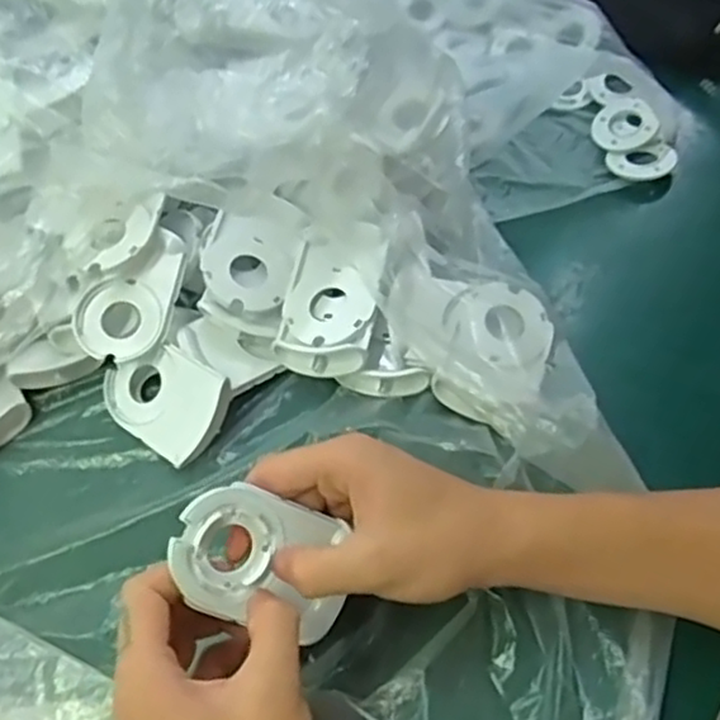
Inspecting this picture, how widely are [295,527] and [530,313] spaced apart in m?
0.19

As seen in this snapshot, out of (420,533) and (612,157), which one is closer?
(420,533)

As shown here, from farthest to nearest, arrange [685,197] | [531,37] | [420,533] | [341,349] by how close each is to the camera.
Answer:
1. [531,37]
2. [685,197]
3. [341,349]
4. [420,533]

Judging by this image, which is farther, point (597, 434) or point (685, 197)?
point (685, 197)

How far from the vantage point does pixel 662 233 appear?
0.50 m

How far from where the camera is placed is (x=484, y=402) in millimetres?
393

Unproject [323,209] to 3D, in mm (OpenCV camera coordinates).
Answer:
(-23, -95, 480)

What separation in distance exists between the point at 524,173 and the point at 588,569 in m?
0.30

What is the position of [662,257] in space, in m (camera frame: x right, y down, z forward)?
(0.197, -0.066, 0.492)

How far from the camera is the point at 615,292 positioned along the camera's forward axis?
466mm

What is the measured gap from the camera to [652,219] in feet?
1.64

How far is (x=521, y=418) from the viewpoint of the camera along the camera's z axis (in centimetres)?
38.6

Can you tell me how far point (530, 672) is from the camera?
1.156 ft

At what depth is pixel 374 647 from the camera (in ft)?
1.21

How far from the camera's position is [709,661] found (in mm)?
338

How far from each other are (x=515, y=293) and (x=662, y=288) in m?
0.10

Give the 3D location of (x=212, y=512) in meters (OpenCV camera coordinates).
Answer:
(-0.064, 0.066, 0.328)

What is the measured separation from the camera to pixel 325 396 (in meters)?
0.45

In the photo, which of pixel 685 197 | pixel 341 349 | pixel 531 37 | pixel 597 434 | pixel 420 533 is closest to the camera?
pixel 420 533

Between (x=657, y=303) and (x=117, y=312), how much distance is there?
12.96 inches

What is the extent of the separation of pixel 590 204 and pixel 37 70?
360 millimetres

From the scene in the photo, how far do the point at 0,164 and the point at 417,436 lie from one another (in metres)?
0.32

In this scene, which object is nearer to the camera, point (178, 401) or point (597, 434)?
point (597, 434)
